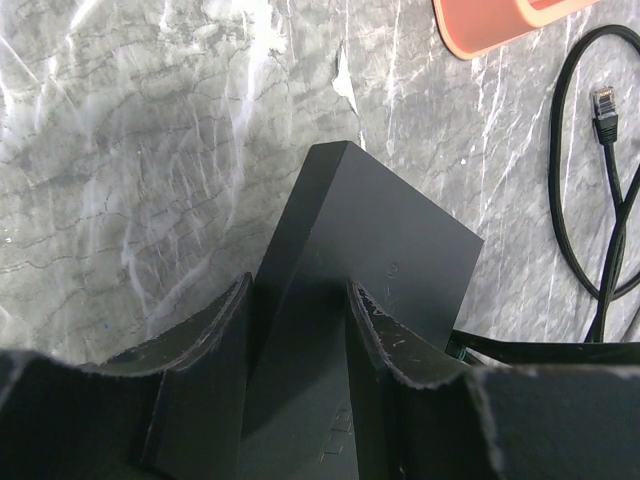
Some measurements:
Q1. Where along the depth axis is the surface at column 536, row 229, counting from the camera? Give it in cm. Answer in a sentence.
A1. The estimated depth of the surface at column 536, row 229 from the camera is 27.4 cm.

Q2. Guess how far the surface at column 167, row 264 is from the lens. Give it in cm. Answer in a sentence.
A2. The surface at column 167, row 264 lies at roughly 13.7 cm from the camera.

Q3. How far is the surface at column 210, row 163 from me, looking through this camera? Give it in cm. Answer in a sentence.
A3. Seen from the camera, the surface at column 210, row 163 lies at a depth of 14.1 cm.

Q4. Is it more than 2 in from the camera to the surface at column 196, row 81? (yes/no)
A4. Yes

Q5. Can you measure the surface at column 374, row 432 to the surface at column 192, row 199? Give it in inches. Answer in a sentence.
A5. The 3D distance between the surface at column 374, row 432 and the surface at column 192, row 199 comes to 4.0 in.

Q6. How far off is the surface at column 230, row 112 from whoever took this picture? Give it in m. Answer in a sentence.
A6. The surface at column 230, row 112 is at a depth of 0.142 m.

